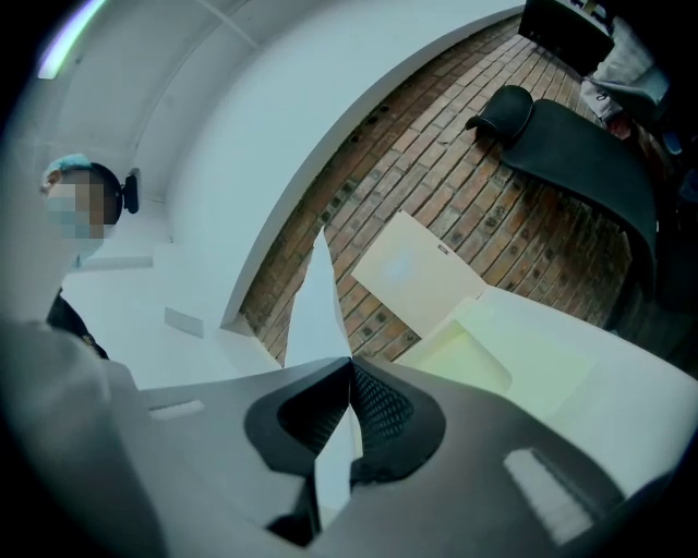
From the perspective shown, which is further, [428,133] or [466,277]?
[428,133]

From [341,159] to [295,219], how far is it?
0.31 m

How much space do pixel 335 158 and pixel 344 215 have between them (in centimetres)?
25.0

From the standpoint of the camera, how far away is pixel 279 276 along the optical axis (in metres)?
0.71

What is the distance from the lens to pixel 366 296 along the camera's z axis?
0.58m

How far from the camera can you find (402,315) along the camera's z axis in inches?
18.58

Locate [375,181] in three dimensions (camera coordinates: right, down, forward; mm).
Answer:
(83, -341, 538)

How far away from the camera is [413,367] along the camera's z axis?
1.225 feet

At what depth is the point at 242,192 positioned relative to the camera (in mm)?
568

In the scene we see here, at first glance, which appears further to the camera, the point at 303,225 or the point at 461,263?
the point at 303,225

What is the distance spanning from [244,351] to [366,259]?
771 mm

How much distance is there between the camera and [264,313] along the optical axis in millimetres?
773

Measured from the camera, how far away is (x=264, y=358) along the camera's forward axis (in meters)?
0.76

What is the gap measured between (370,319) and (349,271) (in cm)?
19.0

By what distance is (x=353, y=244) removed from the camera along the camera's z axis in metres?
0.58

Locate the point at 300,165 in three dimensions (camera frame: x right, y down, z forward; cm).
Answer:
(-17.1, -37.0, 47.0)

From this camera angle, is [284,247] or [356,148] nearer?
[356,148]
